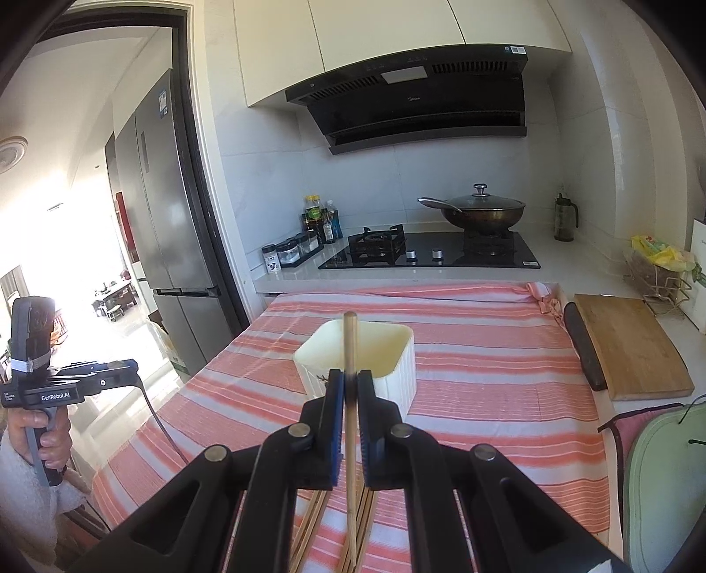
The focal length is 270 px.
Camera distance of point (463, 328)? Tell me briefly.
From the viewpoint of this photo, point (463, 328) is 57.0 cm away.
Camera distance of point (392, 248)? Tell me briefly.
From the viewpoint of this photo, point (392, 248) is 98.2 cm away.
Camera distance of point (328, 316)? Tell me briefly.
From the viewpoint of this photo, point (328, 316) is 74.5 cm away.
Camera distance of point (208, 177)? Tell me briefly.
From the viewpoint of this photo, point (208, 177) is 77.2 cm away.
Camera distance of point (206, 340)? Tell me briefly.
From the viewpoint of this photo, point (206, 340) is 130.4 cm away.
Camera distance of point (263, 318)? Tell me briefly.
From the viewpoint of this photo, point (263, 318) is 82.1 cm away.
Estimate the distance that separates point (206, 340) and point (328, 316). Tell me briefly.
The segment joining point (206, 340) and point (328, 316) has a length of 91.4 cm.
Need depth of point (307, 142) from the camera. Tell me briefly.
Looking through the camera, point (307, 142) is about 121.5 cm away.
